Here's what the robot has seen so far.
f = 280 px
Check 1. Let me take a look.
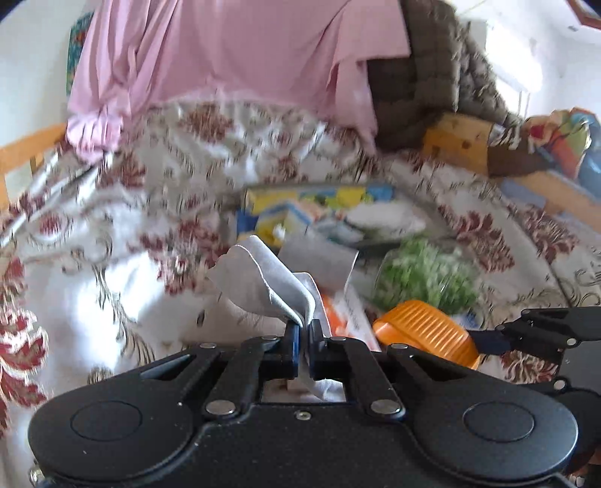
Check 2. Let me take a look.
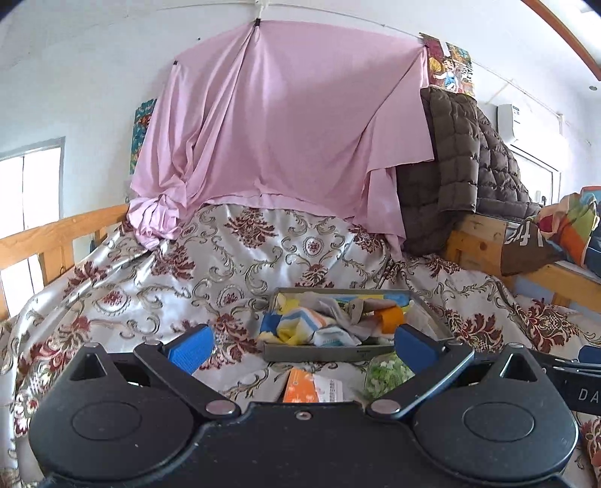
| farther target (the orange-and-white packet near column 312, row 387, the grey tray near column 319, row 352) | the grey tray |
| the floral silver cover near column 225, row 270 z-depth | 69.5 cm |
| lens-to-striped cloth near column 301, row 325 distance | 47.2 cm |
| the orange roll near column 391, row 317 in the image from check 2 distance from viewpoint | 47.5 cm |
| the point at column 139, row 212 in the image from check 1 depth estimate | 41.5 cm |
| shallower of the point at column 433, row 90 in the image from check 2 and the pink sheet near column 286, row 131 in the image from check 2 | the point at column 433, row 90 in the image from check 2 |
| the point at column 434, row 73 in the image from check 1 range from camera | 63.7 cm |
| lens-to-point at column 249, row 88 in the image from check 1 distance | 86.8 cm |
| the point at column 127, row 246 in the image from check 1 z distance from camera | 31.7 cm |
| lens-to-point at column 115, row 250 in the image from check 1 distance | 29.8 cm |
